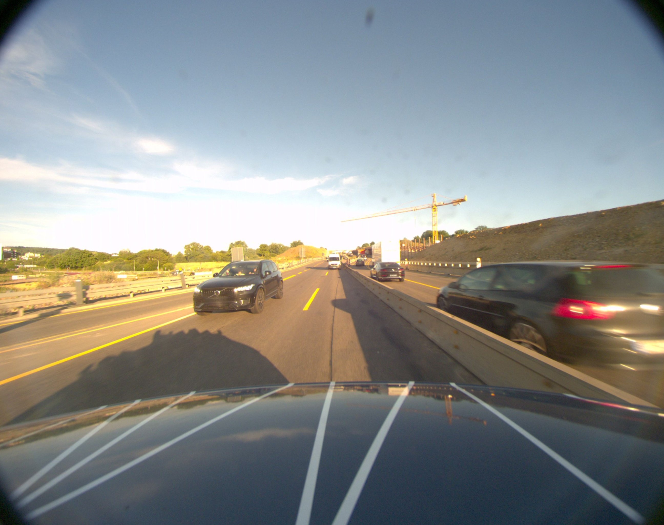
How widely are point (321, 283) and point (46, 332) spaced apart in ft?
43.7

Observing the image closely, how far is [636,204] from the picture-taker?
17.0 m

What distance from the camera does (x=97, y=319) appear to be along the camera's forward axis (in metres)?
8.19

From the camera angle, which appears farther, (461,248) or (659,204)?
(461,248)

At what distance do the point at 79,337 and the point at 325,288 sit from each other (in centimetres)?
1043

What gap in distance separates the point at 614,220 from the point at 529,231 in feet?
22.9

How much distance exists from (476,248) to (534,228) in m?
6.21

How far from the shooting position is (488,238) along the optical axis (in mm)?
29545

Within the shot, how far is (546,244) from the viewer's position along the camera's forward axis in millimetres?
19944

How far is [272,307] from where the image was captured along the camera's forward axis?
8.98m

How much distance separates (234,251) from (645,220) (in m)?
32.6

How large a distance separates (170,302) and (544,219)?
33492mm

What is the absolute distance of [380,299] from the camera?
9.07 meters

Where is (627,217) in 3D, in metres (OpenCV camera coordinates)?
(20.47, -3.32, 16.22)

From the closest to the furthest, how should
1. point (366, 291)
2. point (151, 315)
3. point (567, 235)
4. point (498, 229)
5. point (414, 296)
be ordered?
point (151, 315)
point (414, 296)
point (366, 291)
point (567, 235)
point (498, 229)

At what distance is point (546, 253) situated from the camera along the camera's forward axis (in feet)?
61.3

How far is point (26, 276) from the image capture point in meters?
63.6

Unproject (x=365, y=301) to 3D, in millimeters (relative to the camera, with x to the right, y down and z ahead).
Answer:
(1295, 1476, 9432)

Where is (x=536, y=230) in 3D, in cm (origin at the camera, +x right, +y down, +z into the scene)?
(2023, -347, 2321)

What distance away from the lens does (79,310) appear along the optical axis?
384 inches

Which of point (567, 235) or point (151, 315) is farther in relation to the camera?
point (567, 235)

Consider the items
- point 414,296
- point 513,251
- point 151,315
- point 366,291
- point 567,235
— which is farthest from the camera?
point 513,251

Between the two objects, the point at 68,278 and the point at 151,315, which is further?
the point at 68,278
